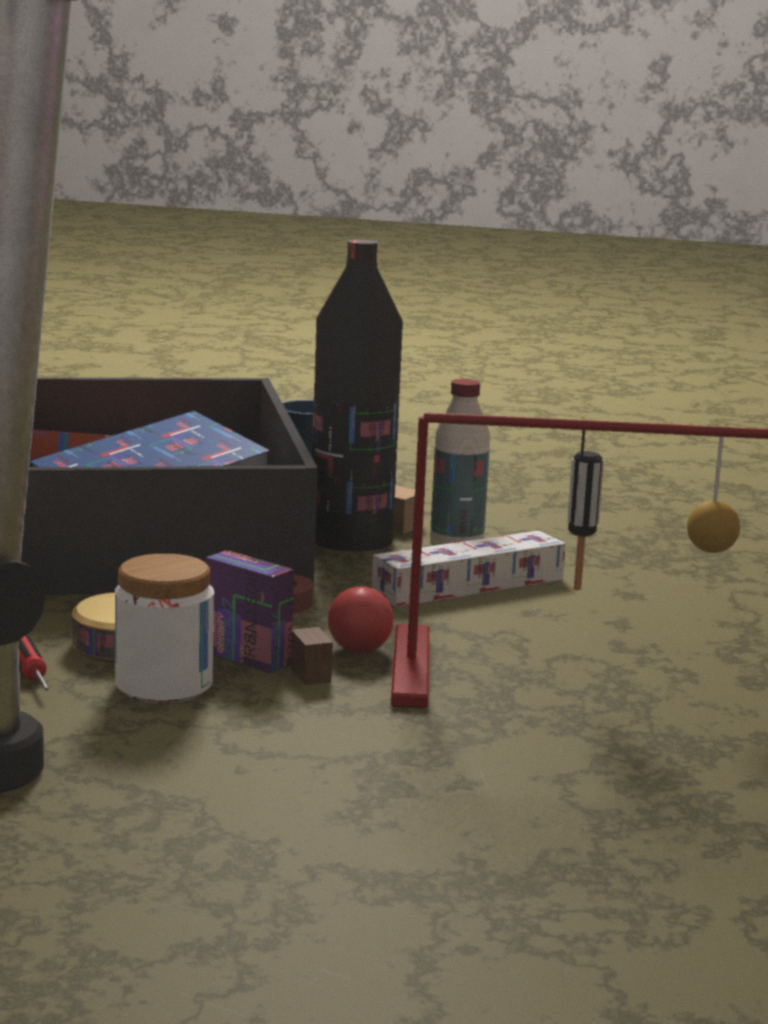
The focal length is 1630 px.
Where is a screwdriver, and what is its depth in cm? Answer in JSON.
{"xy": [584, 503], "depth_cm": 132.1}
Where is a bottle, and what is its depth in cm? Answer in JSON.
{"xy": [357, 407], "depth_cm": 163.3}
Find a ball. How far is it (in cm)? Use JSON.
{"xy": [713, 526], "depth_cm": 130.8}
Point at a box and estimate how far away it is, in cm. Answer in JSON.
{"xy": [471, 567], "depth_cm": 155.2}
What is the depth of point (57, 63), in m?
1.037
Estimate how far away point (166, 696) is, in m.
1.276
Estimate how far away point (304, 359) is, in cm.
262.6
